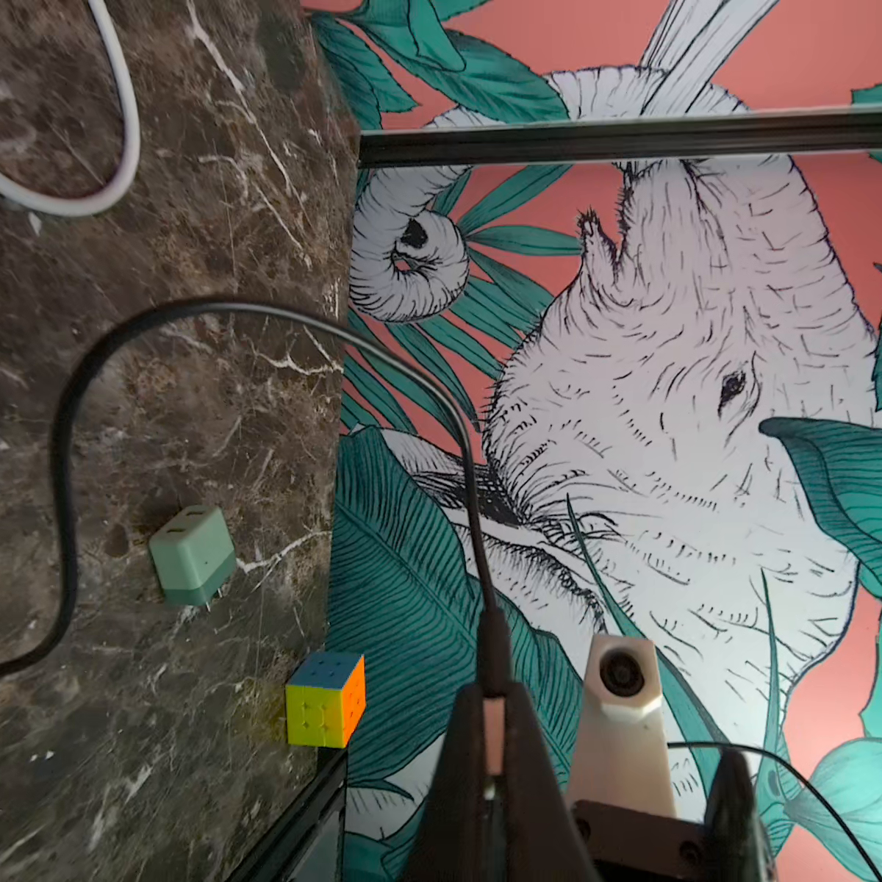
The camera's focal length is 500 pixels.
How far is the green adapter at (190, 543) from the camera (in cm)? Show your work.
Physical span ≈ 5.5 cm
Edges: (180, 512), (208, 601)
Span in pixels = √((208 − 180)² + (601 − 512)²) = 93 px
Distance from the camera = focal length × physical span / span in pixels = 500 × 5.5 / 93 = 29.6 cm
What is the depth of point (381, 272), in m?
0.699
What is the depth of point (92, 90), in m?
0.257
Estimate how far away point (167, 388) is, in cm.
31.2
